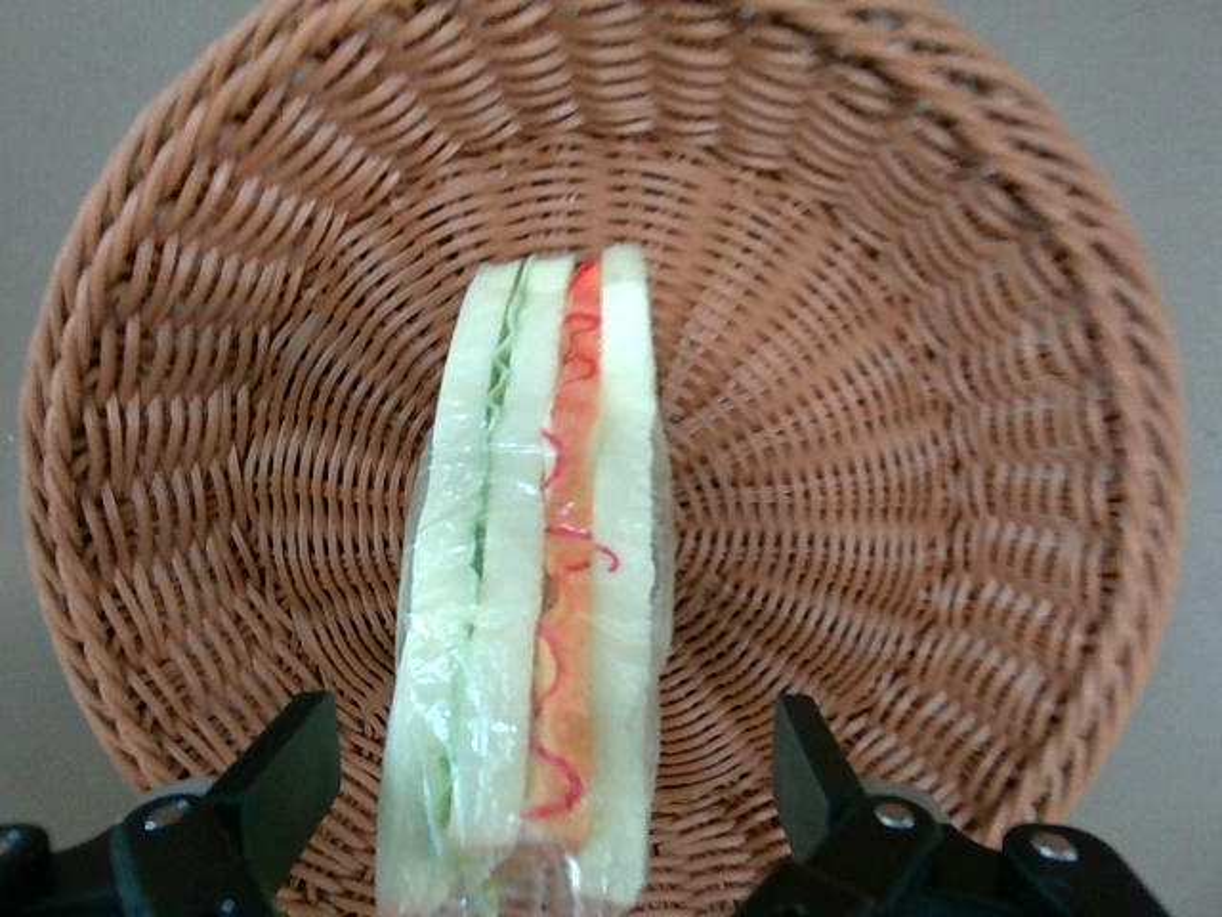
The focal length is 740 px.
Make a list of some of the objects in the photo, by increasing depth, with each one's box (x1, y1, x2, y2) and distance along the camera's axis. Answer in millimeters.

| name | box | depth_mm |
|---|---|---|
| wrapped sandwich | [376, 246, 672, 915] | 129 |
| brown wicker basket | [23, 0, 1184, 913] | 220 |

